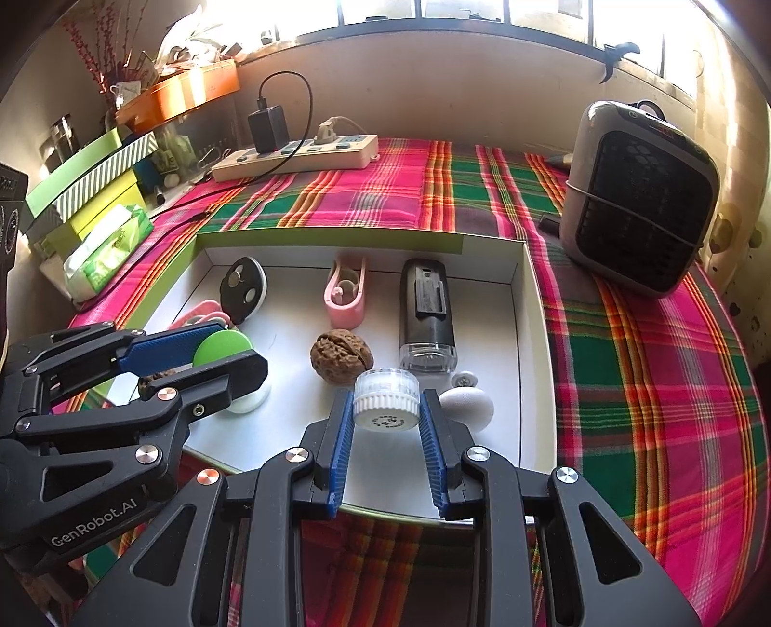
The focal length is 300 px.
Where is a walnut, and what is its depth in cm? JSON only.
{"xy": [342, 357], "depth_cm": 13.1}
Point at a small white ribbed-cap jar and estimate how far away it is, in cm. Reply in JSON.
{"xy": [386, 401], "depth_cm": 10.6}
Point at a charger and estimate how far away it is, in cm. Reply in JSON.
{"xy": [268, 130], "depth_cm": 32.3}
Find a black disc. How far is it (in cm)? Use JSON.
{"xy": [244, 290], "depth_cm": 17.0}
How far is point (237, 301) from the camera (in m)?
0.170
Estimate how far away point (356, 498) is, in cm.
11.1
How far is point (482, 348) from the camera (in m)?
0.153
